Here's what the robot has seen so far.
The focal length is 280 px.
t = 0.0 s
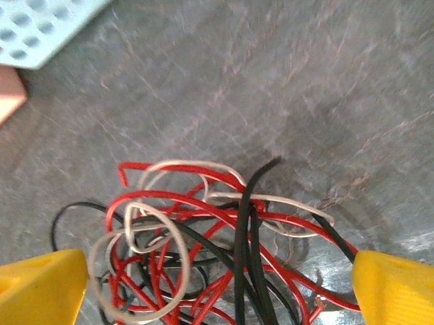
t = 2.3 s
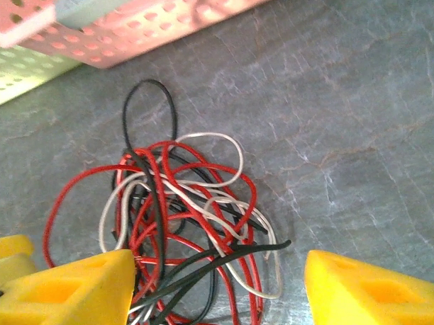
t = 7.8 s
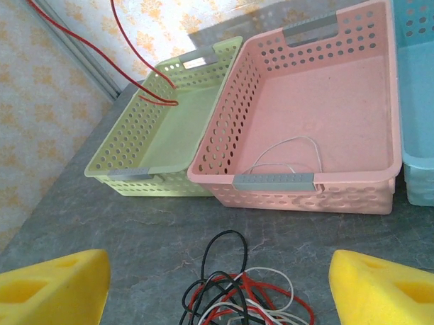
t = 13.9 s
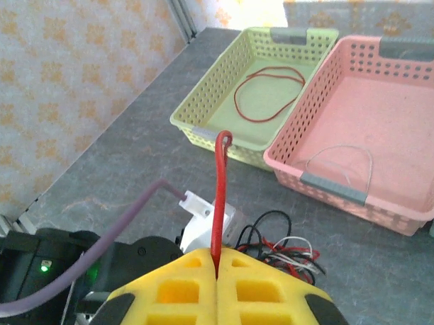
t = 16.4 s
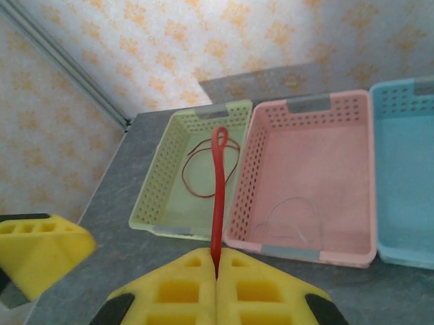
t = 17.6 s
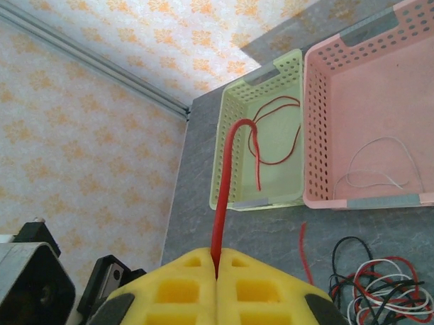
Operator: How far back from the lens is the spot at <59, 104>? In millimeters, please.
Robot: 702
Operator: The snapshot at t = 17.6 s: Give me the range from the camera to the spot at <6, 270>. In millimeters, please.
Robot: 98
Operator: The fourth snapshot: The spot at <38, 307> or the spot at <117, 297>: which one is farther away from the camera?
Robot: spot at <38, 307>
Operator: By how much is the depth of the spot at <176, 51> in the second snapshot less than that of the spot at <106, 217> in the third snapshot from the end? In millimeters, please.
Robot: 324
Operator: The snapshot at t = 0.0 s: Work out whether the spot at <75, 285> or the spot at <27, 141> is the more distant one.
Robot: spot at <27, 141>
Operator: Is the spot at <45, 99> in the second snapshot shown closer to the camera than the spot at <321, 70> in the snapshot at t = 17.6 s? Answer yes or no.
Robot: Yes
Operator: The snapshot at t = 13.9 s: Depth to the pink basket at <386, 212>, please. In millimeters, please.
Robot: 302
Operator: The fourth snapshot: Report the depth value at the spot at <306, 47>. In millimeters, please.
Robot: 552
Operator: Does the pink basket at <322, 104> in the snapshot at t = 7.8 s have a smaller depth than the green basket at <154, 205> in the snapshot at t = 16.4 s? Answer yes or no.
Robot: Yes
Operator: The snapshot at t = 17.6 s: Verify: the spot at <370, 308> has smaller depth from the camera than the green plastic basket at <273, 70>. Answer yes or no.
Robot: Yes
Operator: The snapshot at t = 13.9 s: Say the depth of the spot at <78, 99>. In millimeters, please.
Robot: 707
